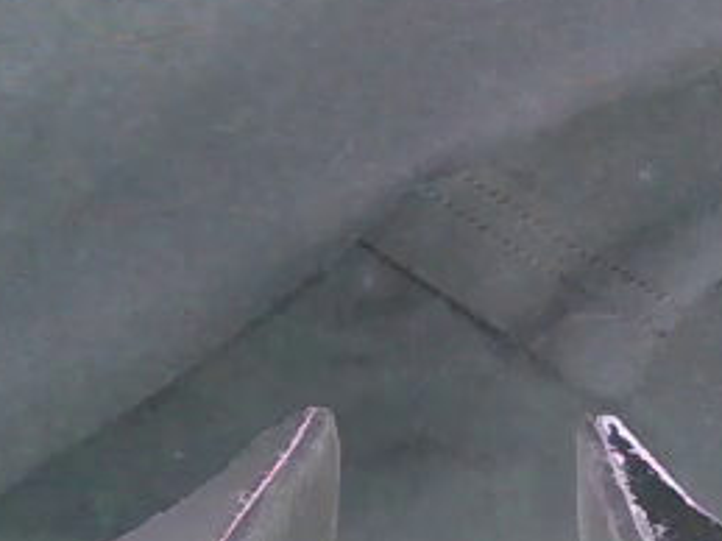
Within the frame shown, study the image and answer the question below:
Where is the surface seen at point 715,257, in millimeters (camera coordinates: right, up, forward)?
(66, 2, 197)

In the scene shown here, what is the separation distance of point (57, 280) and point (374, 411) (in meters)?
0.06

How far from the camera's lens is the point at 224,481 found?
11.9 cm

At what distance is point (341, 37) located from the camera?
0.19 meters

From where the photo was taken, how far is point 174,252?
18.9cm

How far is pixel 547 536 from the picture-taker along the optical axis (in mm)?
205

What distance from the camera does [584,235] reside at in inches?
7.69

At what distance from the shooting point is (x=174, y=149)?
0.19m

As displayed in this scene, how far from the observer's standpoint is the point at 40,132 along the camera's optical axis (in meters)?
0.19

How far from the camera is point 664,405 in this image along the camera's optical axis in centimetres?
20.2

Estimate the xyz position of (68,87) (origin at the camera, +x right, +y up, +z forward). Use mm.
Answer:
(-47, 30, 186)

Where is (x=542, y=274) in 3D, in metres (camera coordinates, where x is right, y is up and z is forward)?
(0.033, -0.001, 0.196)

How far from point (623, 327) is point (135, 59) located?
0.10 metres

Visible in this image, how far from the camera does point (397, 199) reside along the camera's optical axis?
0.19 metres

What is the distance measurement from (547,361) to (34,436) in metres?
0.09

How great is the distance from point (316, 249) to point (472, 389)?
0.04m

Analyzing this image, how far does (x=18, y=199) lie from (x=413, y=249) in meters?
0.07
